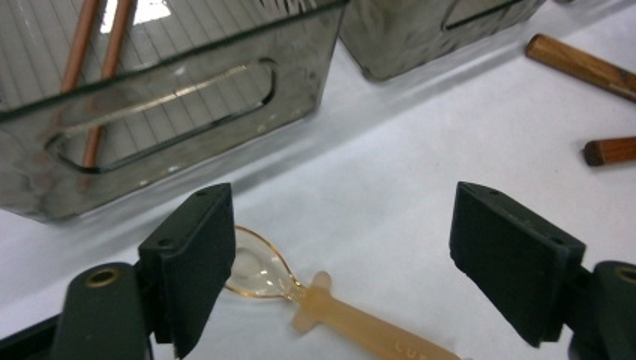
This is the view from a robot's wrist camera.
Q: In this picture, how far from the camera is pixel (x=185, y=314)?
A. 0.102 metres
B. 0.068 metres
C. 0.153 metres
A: B.
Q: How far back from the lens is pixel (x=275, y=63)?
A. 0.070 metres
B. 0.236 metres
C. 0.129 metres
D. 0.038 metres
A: C.
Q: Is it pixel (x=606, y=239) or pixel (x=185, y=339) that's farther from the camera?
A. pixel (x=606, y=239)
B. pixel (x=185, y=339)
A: A.
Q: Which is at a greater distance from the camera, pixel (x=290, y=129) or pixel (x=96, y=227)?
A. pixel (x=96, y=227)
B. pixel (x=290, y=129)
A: B.
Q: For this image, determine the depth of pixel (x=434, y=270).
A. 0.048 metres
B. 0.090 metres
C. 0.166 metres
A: C.
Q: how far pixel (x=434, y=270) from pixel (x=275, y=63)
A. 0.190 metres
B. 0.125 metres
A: B.
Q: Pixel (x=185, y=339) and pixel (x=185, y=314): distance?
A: 0.007 metres
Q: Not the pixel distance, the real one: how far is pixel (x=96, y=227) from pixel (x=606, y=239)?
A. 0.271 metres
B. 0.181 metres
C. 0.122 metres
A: A.
